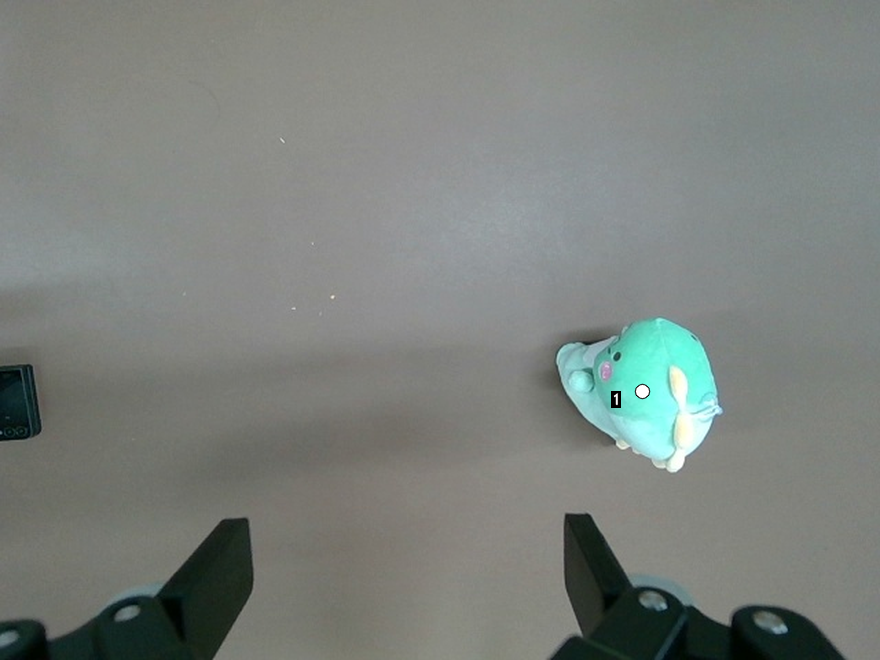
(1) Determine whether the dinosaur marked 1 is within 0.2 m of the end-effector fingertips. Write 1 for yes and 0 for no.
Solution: 0
